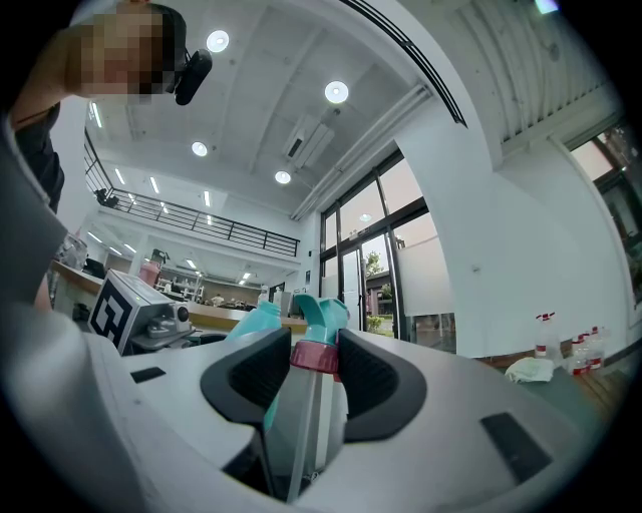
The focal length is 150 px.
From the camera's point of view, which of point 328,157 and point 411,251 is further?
point 328,157

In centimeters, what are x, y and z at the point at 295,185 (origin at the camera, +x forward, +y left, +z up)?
(523.1, 79.0, 249.3)

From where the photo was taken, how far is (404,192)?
271.7 cm

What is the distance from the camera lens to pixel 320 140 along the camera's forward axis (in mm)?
3585

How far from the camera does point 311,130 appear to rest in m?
3.401

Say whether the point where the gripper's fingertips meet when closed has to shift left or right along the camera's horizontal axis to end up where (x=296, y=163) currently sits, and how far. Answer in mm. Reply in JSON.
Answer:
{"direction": "left", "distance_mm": 632}

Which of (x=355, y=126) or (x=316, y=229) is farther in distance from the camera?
(x=316, y=229)

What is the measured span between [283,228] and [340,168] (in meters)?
2.976

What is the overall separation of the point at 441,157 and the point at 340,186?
2.697 meters

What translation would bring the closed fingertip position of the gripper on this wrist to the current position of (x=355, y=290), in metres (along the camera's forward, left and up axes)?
(3.208, -0.879, -0.768)

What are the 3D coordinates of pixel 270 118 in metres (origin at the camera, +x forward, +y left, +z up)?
(3.047, 1.206, 3.503)

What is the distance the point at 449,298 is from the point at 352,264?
7.151ft

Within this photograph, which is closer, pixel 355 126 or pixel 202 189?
pixel 355 126

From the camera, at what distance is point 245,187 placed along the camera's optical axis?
475.6 cm

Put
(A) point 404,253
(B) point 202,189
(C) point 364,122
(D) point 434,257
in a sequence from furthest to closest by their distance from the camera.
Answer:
(B) point 202,189, (C) point 364,122, (A) point 404,253, (D) point 434,257

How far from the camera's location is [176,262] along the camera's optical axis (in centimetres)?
431.1

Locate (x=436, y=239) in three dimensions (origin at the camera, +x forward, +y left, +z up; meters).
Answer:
(2.036, -1.905, 0.222)

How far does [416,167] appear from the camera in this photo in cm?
225.7

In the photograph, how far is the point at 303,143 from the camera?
3724 millimetres

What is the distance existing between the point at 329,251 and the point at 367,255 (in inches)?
53.36

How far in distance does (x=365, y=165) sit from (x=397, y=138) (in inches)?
40.64

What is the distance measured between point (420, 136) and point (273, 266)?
524.3cm

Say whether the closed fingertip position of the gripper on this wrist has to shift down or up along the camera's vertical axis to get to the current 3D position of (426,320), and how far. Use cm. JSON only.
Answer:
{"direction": "down", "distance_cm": 98.3}

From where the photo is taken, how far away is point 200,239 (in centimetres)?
383.7

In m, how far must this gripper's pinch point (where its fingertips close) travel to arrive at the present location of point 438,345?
2.717

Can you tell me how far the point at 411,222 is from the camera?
2.494 m

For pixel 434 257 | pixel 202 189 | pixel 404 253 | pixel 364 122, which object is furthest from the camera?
pixel 202 189
